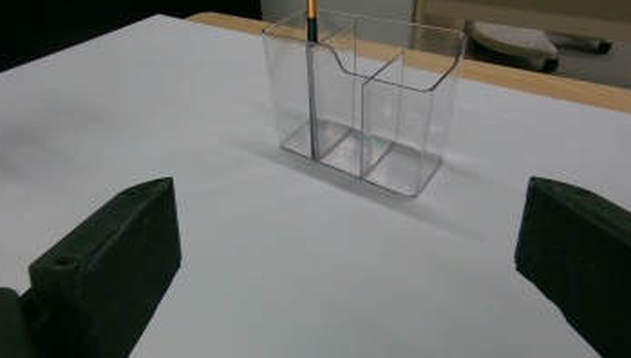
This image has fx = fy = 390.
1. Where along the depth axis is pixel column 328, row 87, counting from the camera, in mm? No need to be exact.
261 mm.
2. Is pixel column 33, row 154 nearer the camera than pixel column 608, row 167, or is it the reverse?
Pixel column 608, row 167.
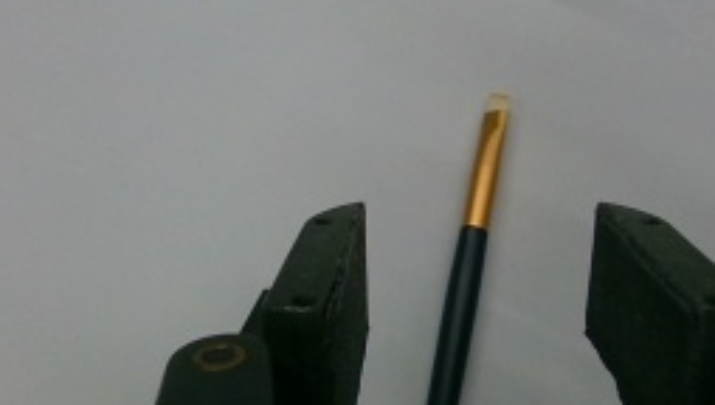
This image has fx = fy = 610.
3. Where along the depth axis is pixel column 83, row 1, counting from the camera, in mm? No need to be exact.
192 mm.
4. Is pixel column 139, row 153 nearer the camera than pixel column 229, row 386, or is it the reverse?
Pixel column 229, row 386.
